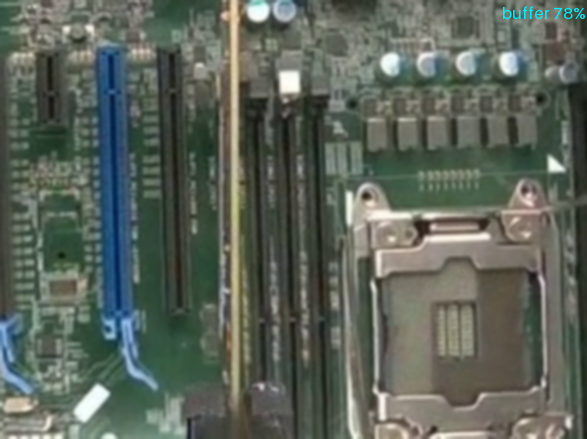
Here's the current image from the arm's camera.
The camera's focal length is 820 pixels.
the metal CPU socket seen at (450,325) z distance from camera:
29.6 cm.
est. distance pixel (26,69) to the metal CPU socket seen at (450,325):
17.1 cm.
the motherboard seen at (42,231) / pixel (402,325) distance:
12.8 cm.
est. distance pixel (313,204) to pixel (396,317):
4.8 cm.
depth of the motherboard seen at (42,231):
27.5 cm.
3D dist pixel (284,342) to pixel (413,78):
10.2 cm.
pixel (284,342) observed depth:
28.8 cm.
